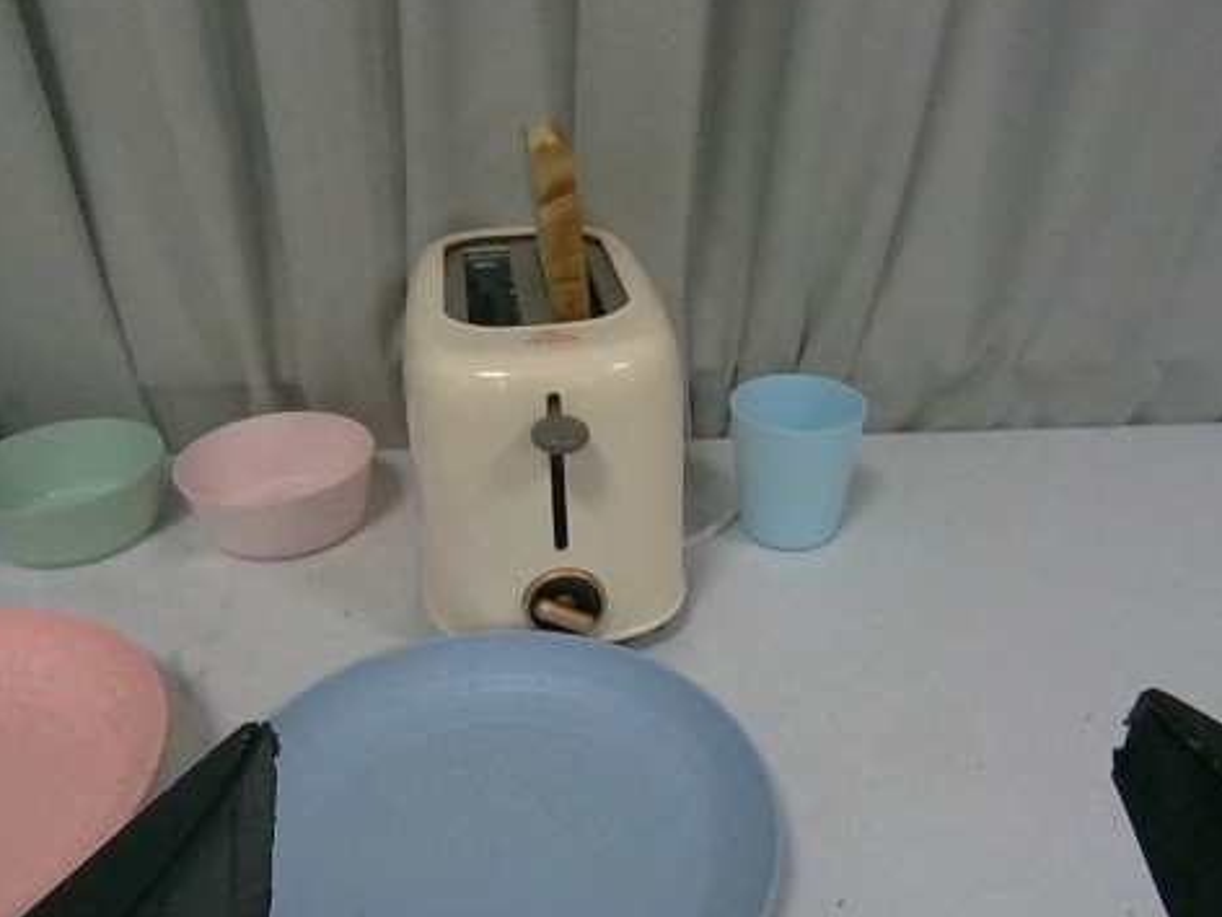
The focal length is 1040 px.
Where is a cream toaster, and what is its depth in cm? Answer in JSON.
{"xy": [547, 420], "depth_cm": 44.1}
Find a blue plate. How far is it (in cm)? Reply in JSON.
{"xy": [529, 835], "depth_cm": 41.6}
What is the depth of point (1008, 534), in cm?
62.0
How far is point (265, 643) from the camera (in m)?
0.532
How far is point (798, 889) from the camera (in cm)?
39.6
